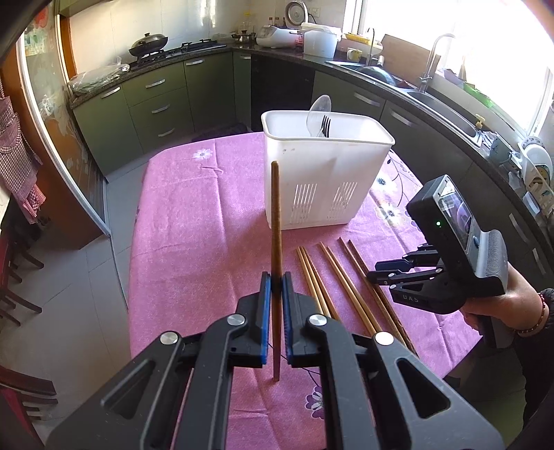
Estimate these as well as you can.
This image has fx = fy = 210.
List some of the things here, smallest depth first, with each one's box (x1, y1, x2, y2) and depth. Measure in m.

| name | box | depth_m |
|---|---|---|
| clear plastic spoon | [306, 95, 331, 137] | 0.206 |
| black fork | [320, 115, 330, 138] | 0.223 |
| white plastic basket | [261, 110, 395, 230] | 0.233 |
| silver faucet | [418, 33, 456, 92] | 0.666 |

